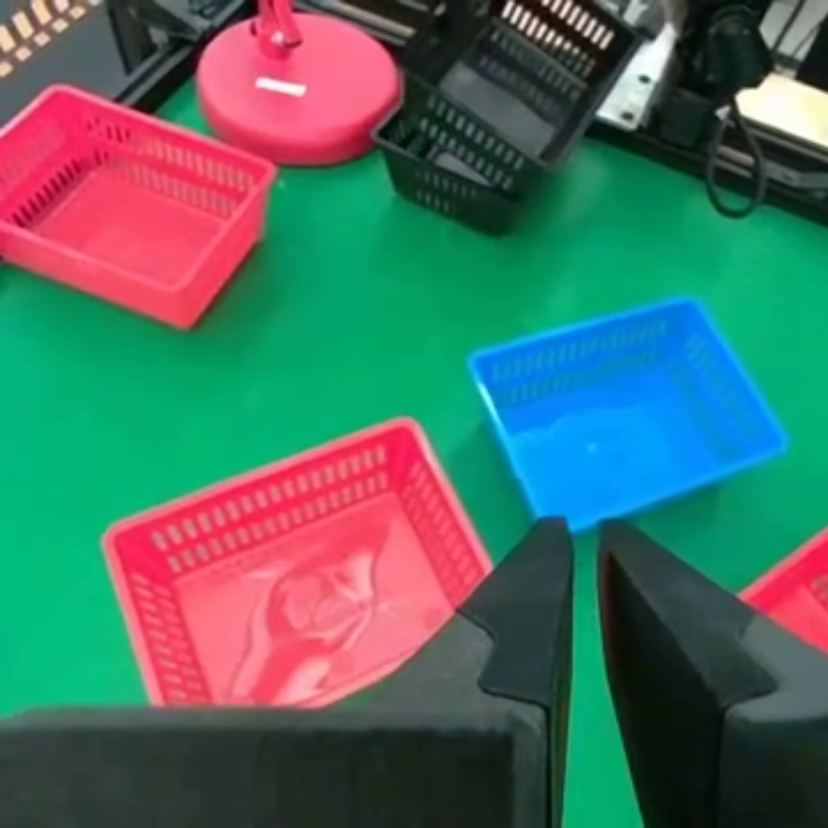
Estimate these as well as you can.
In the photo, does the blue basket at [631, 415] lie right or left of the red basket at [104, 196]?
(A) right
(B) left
A

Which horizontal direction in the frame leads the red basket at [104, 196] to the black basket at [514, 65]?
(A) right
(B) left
A

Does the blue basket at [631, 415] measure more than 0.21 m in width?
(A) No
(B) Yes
A

